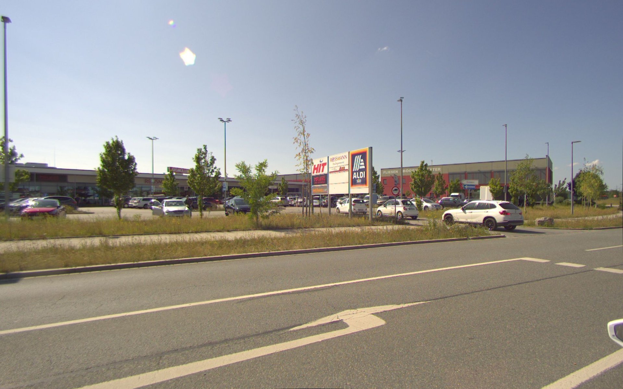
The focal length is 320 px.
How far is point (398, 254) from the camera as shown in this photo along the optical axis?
8861 mm

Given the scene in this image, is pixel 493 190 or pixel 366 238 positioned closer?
pixel 366 238

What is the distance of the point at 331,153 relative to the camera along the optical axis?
934 inches

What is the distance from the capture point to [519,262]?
7401 mm

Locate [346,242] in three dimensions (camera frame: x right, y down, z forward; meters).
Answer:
(1.09, 1.47, 10.75)

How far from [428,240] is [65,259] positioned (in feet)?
36.6

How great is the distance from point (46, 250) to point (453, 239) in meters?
13.0

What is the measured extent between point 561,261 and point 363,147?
13629 mm

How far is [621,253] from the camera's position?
884 centimetres

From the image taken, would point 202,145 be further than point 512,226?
Yes

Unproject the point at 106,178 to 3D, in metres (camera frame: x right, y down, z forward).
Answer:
(-12.10, -1.03, 18.67)

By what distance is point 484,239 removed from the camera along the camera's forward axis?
12.3m

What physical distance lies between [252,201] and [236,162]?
193 centimetres

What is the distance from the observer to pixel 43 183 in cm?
5638

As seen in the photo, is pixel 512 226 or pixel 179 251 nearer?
pixel 179 251

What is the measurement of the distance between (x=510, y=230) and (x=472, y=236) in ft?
13.2

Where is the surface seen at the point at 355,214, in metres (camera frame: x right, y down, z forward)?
(2.99, 1.22, 22.74)

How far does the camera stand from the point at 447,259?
7922 mm

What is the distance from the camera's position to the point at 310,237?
11425mm

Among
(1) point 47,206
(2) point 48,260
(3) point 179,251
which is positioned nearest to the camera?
(2) point 48,260

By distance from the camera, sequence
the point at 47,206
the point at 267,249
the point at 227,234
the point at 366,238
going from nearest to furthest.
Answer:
1. the point at 267,249
2. the point at 366,238
3. the point at 227,234
4. the point at 47,206

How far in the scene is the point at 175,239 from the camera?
1024 cm

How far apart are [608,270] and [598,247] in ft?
14.2
